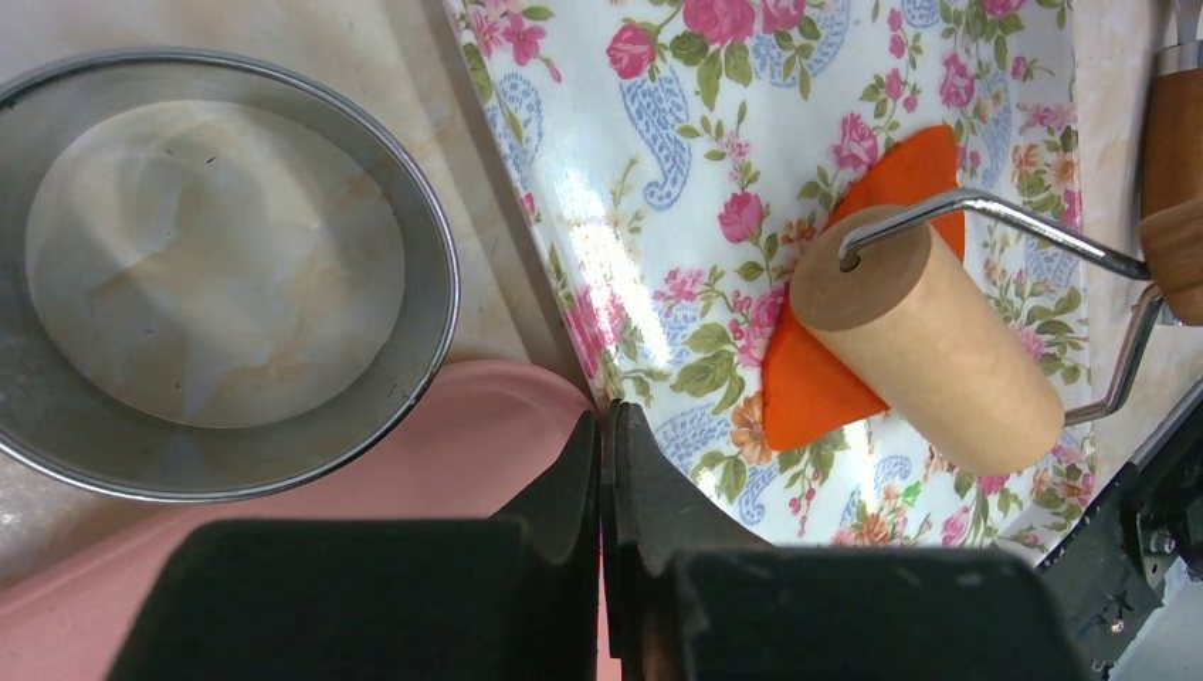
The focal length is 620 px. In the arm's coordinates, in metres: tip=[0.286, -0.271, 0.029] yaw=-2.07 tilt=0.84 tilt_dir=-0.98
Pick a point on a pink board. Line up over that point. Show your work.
Pink board: pixel (474, 446)
Spot straight below the gripper: (586, 406)
Offset right in the picture ≈ -0.031 m
Offset up in the picture ≈ -0.006 m
Picture right, in the arm's axes = (cos(yaw), sin(yaw)) = (cos(-2.07), sin(-2.07)) = (-0.479, -0.878)
Picture up, in the arm's axes = (-sin(yaw), cos(yaw)) = (0.878, -0.479)
Move = offset right × picture right + offset up × picture up = -0.031 × (-0.479, -0.878) + (-0.006) × (0.878, -0.479) = (0.010, 0.030) m
Goal = tip + move = (0.286, -0.271) + (0.010, 0.030) = (0.296, -0.241) m
Length of the move = √(0.010² + 0.030²) = 0.032 m
Already lined up (within 0.02 m)? 0.032 ≥ 0.02, so no
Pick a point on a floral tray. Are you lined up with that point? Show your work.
Floral tray: pixel (695, 117)
Spot straight below the gripper: (586, 406)
Offset right in the picture ≈ 0.030 m
Offset up in the picture ≈ 0.076 m
Picture right, in the arm's axes = (cos(yaw), sin(yaw)) = (cos(-2.07), sin(-2.07)) = (-0.479, -0.878)
Picture up, in the arm's axes = (-sin(yaw), cos(yaw)) = (0.878, -0.479)
Move = offset right × picture right + offset up × picture up = 0.030 × (-0.479, -0.878) + 0.076 × (0.878, -0.479) = (0.052, -0.063) m
Goal = tip + move = (0.286, -0.271) + (0.052, -0.063) = (0.338, -0.334) m
Length of the move = √(0.052² + (-0.063)²) = 0.082 m
Lined up (within 0.02 m)? 0.082 ≥ 0.02, so no
